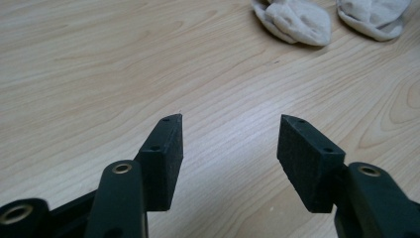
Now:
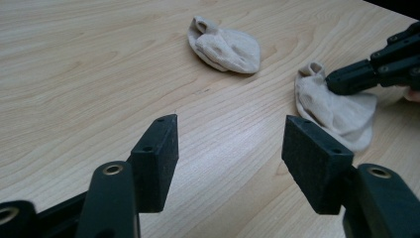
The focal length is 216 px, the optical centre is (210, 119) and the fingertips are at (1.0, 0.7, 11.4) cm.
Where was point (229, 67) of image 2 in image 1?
[299, 39]
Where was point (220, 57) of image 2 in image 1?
[291, 27]
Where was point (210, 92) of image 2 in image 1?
[281, 64]
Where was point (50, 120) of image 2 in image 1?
[133, 84]
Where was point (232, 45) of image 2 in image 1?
[301, 15]
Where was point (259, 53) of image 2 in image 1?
[329, 24]
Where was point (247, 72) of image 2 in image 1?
[318, 45]
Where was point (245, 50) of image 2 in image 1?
[315, 20]
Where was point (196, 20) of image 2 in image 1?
out of view
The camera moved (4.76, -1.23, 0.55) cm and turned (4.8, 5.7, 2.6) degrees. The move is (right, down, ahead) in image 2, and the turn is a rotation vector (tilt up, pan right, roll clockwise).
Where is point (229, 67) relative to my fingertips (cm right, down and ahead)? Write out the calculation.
Match in image 1: (299, 39)
Lens distortion: small
With the camera's turn undone = (299, 39) rotated by (-4.8, -5.7, -2.6) degrees = (270, 58)
Disparity in x = 270 - 229 = 41 px
Pixels from centre = 270 - 210 = 60 px
Depth = (focal length * move right - pixels from centre * move ahead) / disparity = (216 * 4.76 - 60 * 0.55) / 41 = (1028.16 - 33) / 41 = 995.16 / 41 = 24.3 cm
Right of the camera = (x - centre x) * depth / focal length = (229 - 210) * 24.3 / 216 = 2.1 cm
Down from the camera = (y - centre y) * depth / focal length = (67 - 119) * 24.3 / 216 = -5.9 cm
Offset = (right, down, depth) - fingertips = (2.1, -5.9, 24.3) - (1.0, 0.7, 11.4) = (1.1, -6.6, 12.9) cm
Would the fingertips close on that exact spot? no
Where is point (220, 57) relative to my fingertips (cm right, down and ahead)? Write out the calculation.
Match in image 1: (291, 27)
Lens distortion: small
With the camera's turn undone = (291, 27) rotated by (-4.8, -5.7, -2.6) degrees = (262, 47)
Disparity in x = 262 - 220 = 42 px
Pixels from centre = 262 - 210 = 52 px
Depth = (focal length * move right - pixels from centre * move ahead) / disparity = (216 * 4.76 - 52 * 0.55) / 42 = (1028.16 - 28.6) / 42 = 999.56 / 42 = 23.8 cm
Right of the camera = (x - centre x) * depth / focal length = (220 - 210) * 23.8 / 216 = 1.1 cm
Down from the camera = (y - centre y) * depth / focal length = (57 - 119) * 23.8 / 216 = -6.8 cm
Offset = (right, down, depth) - fingertips = (1.1, -6.8, 23.8) - (1.0, 0.7, 11.4) = (0.1, -7.5, 12.4) cm
Would the fingertips close on that exact spot? no
